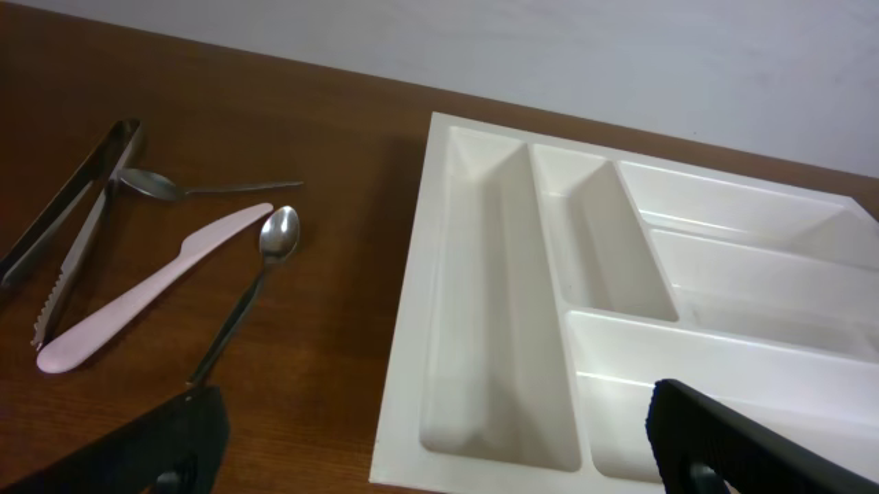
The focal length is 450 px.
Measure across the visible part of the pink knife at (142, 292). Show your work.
Real span ≈ 16.2 cm
Edges: (42, 370), (258, 204)
Span in the image = sqrt((258 - 42)^2 + (370 - 204)^2) = 272 px
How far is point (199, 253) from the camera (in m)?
0.30
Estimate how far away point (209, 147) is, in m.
0.39
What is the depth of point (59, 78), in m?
0.43
